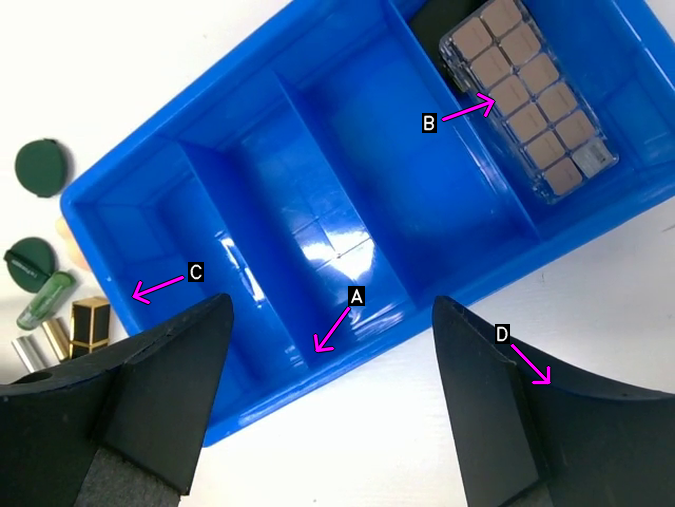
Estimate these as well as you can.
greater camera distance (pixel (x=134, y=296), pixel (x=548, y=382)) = pixel (x=134, y=296)
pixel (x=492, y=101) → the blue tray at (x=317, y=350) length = 20 centimeters
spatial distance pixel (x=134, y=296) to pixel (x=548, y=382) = 28 centimeters
